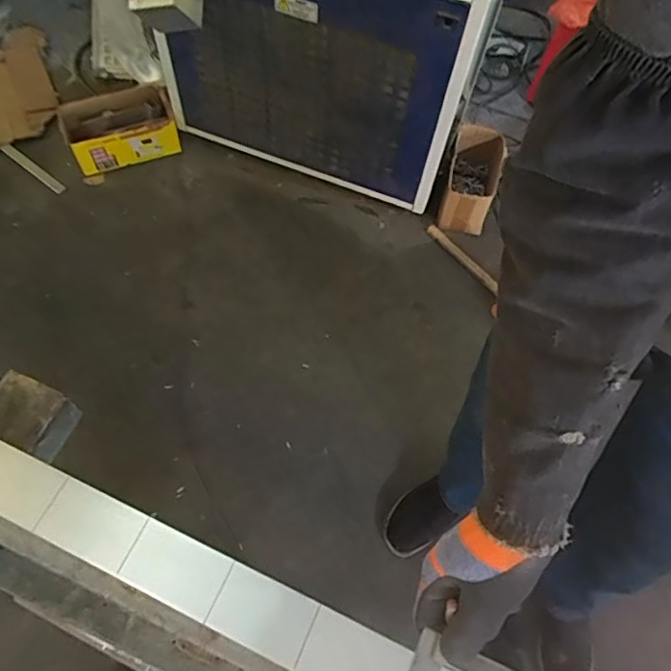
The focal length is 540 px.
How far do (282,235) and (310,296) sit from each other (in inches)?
7.87

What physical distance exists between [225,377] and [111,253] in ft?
1.461

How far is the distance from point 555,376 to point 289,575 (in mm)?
880

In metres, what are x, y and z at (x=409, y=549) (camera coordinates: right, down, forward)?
(0.149, 0.433, 1.094)

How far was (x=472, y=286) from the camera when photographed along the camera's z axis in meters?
1.367

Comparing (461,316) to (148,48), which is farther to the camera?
(148,48)

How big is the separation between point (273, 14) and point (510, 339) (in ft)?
3.366

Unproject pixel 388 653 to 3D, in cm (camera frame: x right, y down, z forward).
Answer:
(4.1, 24.2, 41.1)

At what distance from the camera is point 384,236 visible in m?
1.459

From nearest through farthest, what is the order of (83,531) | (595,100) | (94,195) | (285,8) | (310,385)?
(595,100)
(83,531)
(285,8)
(310,385)
(94,195)

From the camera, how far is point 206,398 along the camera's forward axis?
1252 mm

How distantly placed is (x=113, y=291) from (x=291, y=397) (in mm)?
513

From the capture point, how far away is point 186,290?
4.500 ft

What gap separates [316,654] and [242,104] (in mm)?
1241

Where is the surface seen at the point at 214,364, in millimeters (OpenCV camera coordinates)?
(-289, 70, 1293)

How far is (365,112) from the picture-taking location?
1229mm

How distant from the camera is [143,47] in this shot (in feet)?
5.265

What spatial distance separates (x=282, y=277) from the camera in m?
1.401

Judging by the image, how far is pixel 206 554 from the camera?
1.435ft

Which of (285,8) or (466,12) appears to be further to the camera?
(285,8)

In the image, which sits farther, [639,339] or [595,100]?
[639,339]

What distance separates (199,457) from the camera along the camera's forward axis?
1187 mm

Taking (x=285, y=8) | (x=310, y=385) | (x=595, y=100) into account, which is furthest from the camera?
(x=310, y=385)
